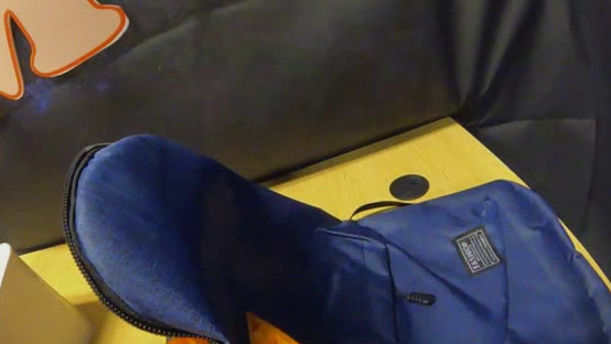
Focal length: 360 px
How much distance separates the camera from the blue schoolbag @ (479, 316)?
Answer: ~26.2 cm
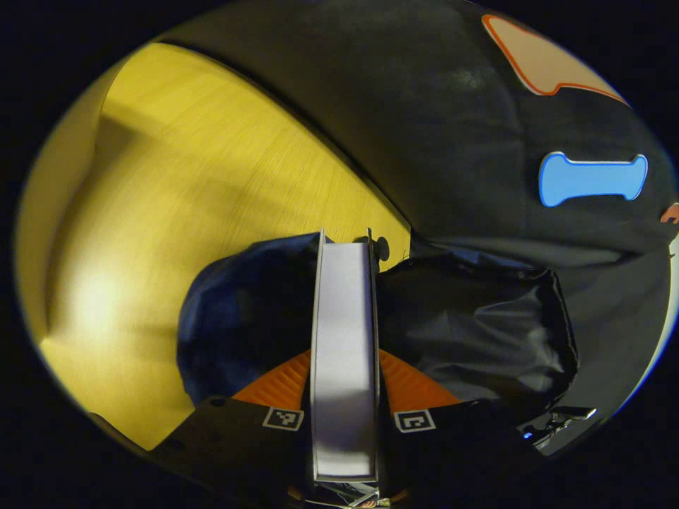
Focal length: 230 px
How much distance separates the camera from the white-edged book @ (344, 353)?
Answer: ~10.8 cm
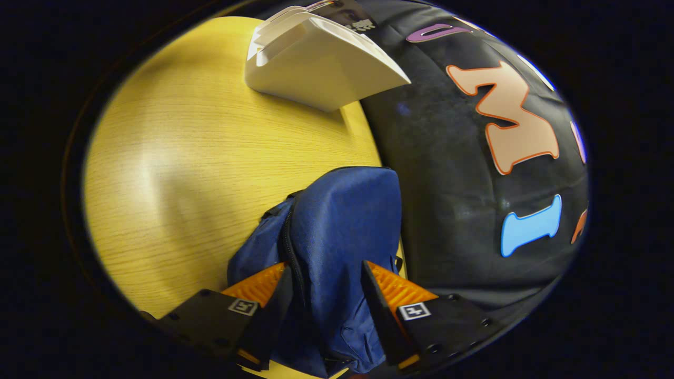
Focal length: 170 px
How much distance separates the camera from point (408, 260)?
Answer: ~51.2 cm
